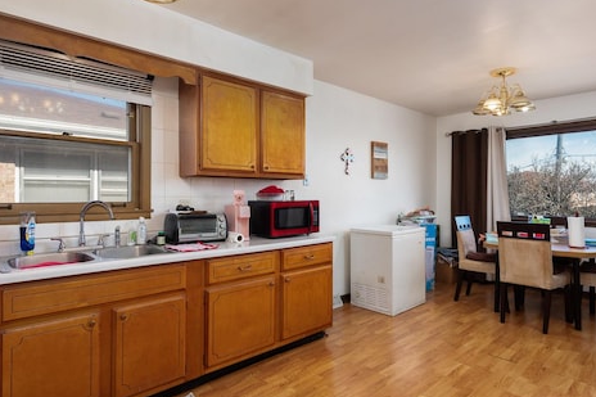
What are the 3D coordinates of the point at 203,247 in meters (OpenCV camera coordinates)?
(-0.63, 0.33, 2.51)

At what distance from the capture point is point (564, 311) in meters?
3.79

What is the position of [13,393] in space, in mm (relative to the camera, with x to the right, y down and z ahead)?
(-1310, 901, 1713)

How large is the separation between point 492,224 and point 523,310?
1.36 metres

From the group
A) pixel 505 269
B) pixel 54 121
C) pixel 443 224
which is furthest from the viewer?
pixel 443 224

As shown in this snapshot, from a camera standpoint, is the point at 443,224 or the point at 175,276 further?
the point at 443,224

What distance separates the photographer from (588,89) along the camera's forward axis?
421 centimetres

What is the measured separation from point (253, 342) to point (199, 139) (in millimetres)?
1502

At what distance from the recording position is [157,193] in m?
2.79

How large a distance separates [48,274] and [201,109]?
4.74ft

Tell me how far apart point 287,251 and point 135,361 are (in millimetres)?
1242

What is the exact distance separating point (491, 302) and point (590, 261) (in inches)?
41.3

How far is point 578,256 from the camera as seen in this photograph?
10.5 feet

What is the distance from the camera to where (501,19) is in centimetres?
259

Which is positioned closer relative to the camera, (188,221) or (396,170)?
(188,221)

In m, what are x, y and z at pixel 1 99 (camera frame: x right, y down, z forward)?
(-1.74, -0.58, 2.23)

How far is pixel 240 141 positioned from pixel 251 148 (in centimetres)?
11

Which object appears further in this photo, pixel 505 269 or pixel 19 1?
pixel 505 269

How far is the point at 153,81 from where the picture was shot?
2768mm

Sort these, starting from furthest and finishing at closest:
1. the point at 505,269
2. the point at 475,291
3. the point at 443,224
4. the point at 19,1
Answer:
1. the point at 443,224
2. the point at 475,291
3. the point at 505,269
4. the point at 19,1

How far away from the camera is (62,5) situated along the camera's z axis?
2089 mm

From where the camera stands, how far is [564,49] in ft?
10.1

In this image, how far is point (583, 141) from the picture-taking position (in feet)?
14.6
